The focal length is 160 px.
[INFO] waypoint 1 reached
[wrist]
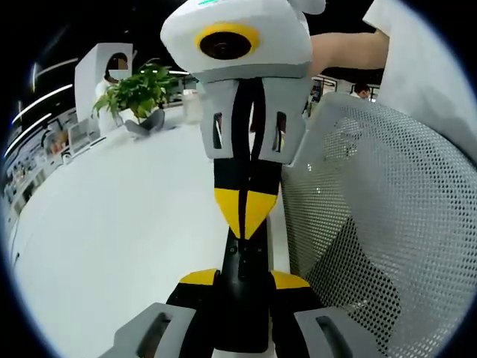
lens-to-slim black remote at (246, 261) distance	112 mm
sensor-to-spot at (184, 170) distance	281 mm
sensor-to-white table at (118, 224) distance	167 mm
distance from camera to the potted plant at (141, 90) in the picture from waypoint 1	456 mm
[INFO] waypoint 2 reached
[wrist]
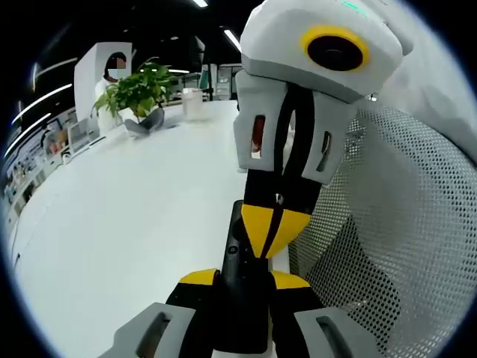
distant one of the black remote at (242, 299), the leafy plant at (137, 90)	the leafy plant
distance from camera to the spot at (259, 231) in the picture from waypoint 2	113 mm
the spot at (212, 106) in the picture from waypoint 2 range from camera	1024 mm
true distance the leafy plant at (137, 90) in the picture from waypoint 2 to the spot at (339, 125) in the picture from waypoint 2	658 mm
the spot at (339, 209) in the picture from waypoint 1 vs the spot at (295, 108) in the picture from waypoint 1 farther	the spot at (339, 209) in the picture from waypoint 1
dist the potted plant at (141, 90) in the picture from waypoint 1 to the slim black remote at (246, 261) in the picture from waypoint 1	662 mm
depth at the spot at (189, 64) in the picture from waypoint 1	77 mm
